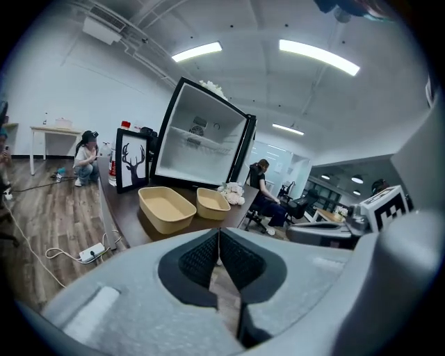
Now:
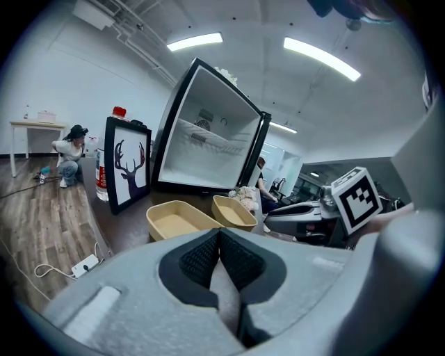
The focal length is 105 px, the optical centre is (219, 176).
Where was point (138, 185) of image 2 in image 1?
[138, 176]
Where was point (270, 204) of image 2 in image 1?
[272, 205]
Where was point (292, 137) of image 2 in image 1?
[300, 139]
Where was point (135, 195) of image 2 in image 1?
[136, 182]
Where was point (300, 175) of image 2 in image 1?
[310, 178]
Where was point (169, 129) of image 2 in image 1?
[162, 135]
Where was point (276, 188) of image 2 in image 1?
[285, 191]
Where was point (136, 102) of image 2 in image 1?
[146, 110]
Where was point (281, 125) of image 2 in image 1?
[287, 127]
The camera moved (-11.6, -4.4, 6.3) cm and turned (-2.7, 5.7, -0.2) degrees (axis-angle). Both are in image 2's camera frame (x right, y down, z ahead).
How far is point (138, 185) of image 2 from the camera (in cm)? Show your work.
Match in image 1: (138, 176)
Lens distortion: too large to triangulate
Estimated depth ≈ 25.7 cm
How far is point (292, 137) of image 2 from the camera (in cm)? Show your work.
Match in image 1: (300, 139)
Lens distortion: too large to triangulate
Estimated depth ≈ 418.9 cm
